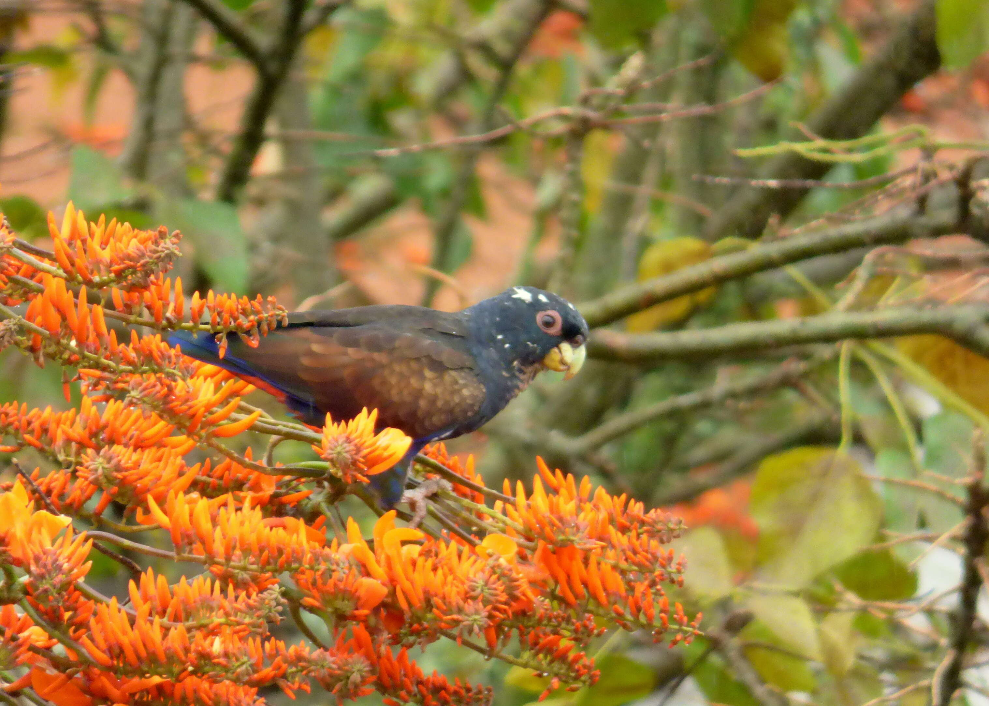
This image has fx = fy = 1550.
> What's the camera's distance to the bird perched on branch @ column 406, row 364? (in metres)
1.075m
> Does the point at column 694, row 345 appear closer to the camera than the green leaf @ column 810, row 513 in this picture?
no
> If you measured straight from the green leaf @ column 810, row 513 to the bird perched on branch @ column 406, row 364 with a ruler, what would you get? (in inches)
12.3in
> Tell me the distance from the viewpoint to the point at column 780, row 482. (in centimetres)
113.9cm
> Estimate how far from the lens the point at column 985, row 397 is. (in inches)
49.7in
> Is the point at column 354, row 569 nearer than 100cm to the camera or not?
yes
